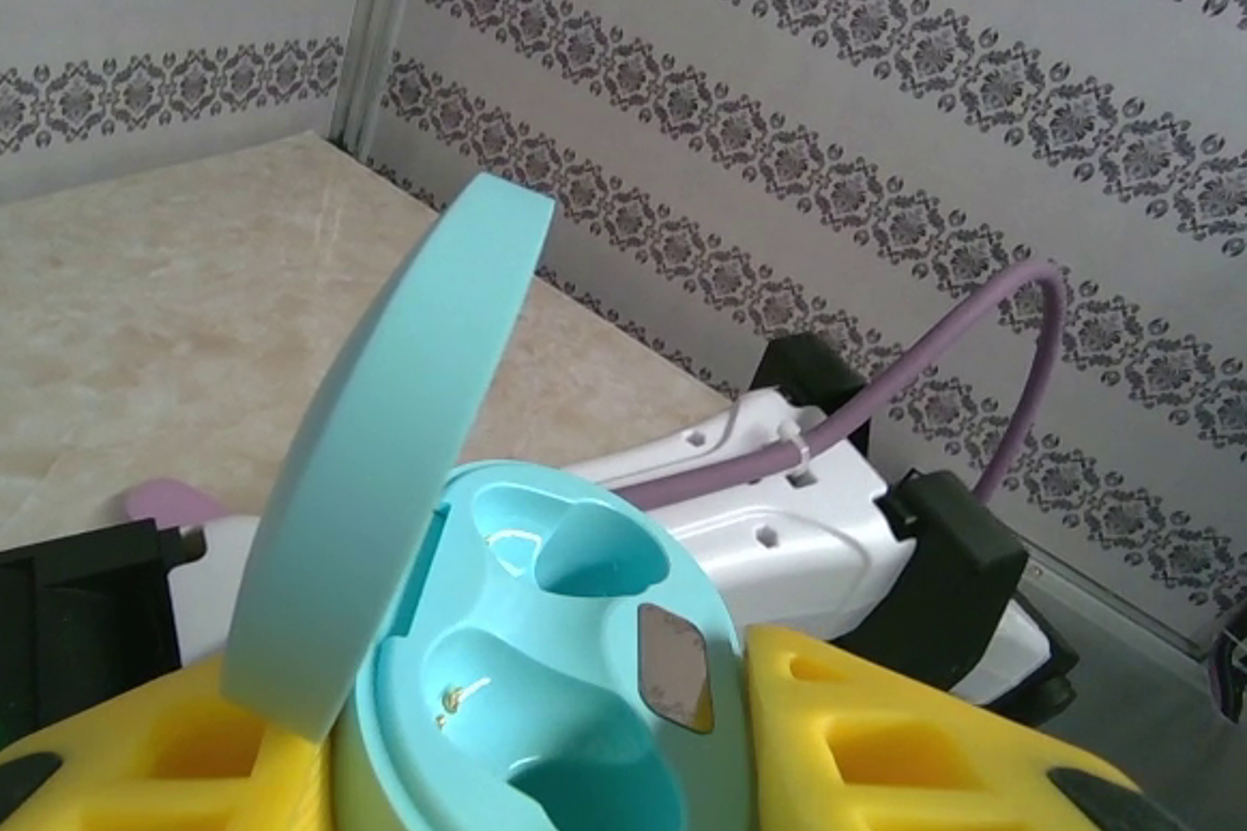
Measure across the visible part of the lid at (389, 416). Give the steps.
True span ≈ 5.1 cm
Edge pixels: (262, 713), (492, 176)
Apparent span = sqrt((492 - 262)^2 + (713 - 176)^2) = 584 px
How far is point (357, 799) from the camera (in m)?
0.068
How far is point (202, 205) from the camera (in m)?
0.769
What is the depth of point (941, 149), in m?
0.712
